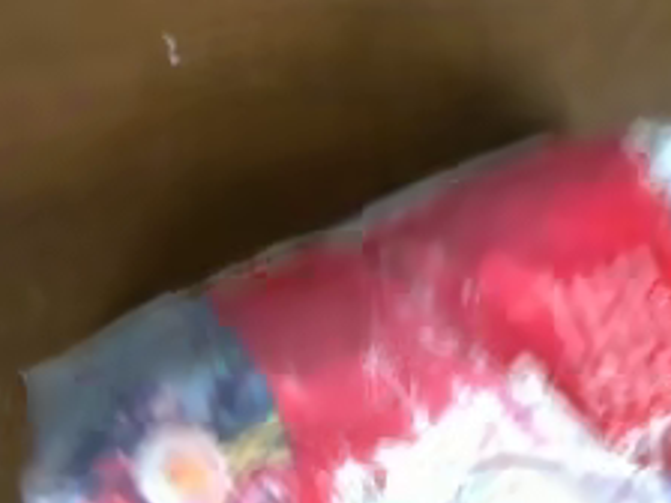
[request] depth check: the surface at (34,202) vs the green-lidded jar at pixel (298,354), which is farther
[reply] not visible
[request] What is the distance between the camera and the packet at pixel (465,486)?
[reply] 16cm
